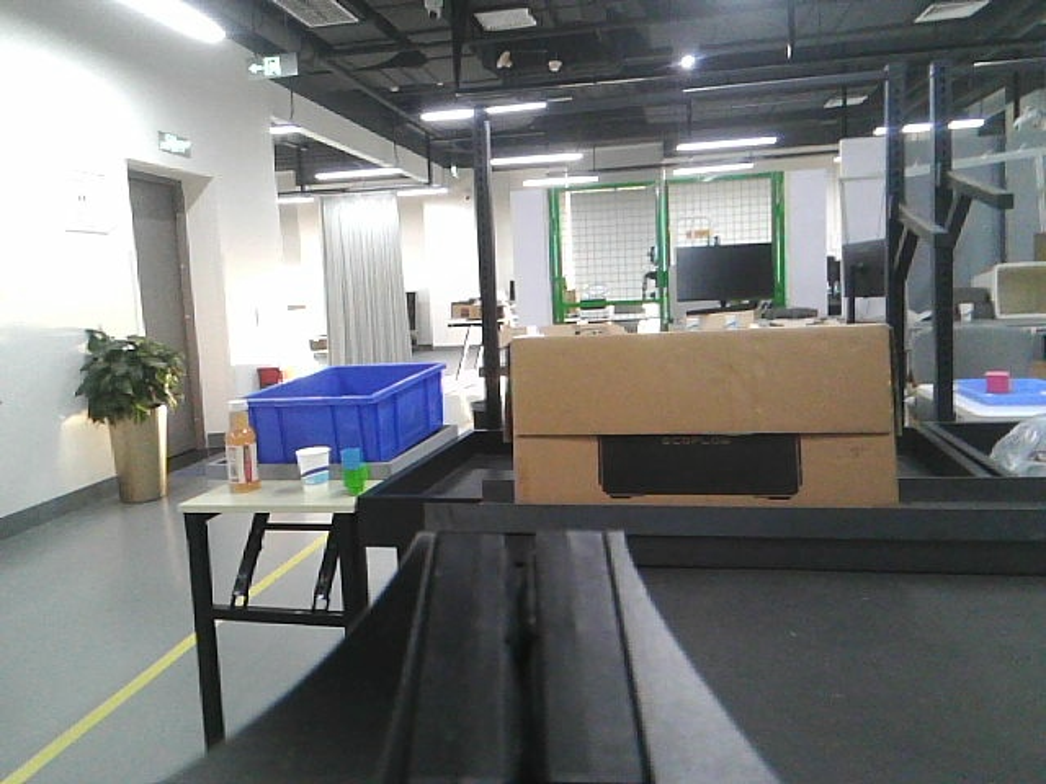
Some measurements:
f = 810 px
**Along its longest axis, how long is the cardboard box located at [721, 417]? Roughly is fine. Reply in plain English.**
That's around 0.5 m.

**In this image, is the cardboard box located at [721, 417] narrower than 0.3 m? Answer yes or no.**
yes

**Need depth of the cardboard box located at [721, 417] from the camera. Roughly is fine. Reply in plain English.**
Close to 1.0 m.

